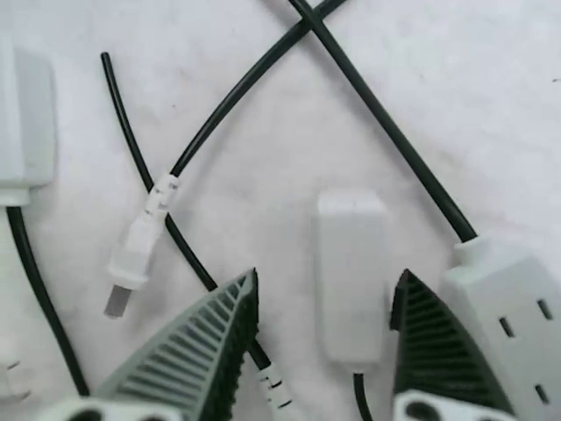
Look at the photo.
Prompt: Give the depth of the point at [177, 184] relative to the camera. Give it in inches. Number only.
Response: 5.8

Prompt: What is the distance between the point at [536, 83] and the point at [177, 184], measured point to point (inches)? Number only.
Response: 5.1

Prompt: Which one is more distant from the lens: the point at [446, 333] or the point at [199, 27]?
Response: point at [199, 27]

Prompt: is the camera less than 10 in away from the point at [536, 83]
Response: Yes.

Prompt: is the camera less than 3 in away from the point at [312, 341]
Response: No.

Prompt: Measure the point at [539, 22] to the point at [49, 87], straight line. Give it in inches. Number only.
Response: 7.0

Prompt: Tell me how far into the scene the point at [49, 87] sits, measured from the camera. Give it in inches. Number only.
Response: 5.9

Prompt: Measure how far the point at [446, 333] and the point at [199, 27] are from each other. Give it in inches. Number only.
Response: 5.2

